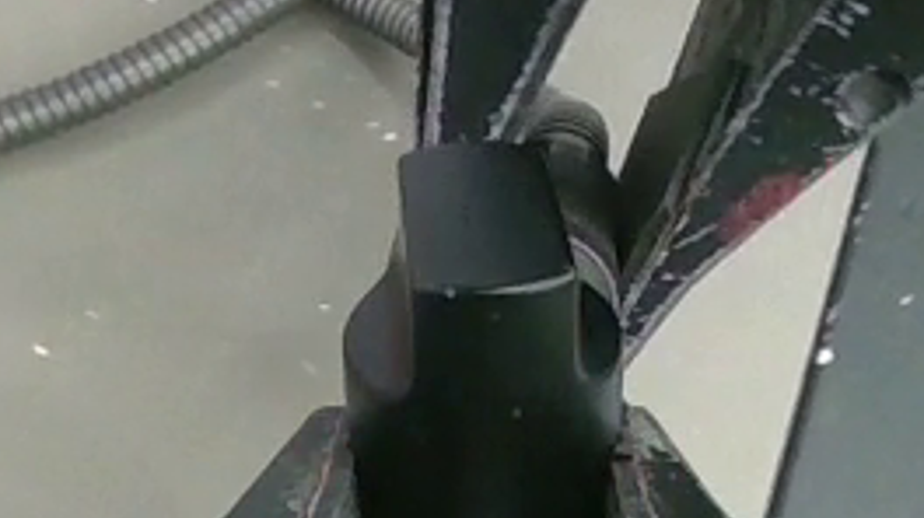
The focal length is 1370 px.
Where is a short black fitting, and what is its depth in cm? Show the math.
Position in the image: (481, 477)
Edge pixels: (355, 456), (607, 456)
Apparent size = 607 − 355 = 252 px
True size ≈ 2.2 cm
Distance = focal length × true size / apparent size = 1370 × 2.2 / 252 = 12.0 cm
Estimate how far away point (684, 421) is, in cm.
37.5
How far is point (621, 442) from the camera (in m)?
0.131
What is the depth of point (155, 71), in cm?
37.2
